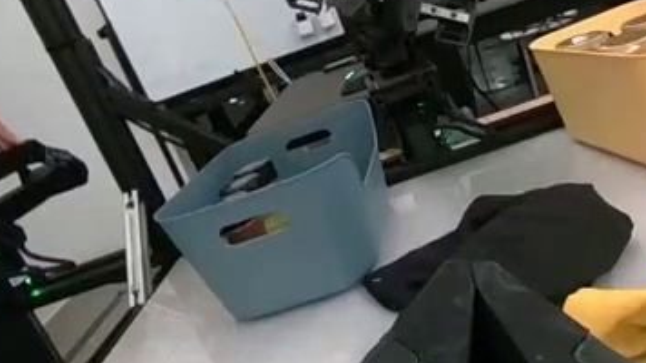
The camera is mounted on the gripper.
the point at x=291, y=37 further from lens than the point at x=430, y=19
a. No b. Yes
b

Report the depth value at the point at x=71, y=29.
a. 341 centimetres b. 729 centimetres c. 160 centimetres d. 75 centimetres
d

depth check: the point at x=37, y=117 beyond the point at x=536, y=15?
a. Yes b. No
a

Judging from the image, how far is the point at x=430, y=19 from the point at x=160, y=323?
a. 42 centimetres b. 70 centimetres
a

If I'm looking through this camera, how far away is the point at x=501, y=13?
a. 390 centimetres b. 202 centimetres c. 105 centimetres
c

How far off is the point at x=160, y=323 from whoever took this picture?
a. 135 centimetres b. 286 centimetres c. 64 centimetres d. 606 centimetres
c

